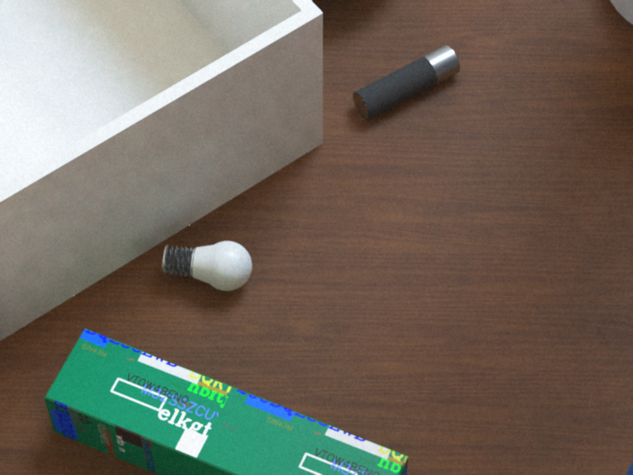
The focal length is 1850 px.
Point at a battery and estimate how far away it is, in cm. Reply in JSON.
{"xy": [406, 82], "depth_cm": 108.5}
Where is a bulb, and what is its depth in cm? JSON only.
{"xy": [210, 264], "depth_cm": 101.1}
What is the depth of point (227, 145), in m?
1.017
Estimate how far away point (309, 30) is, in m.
0.986
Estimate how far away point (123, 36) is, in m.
1.122
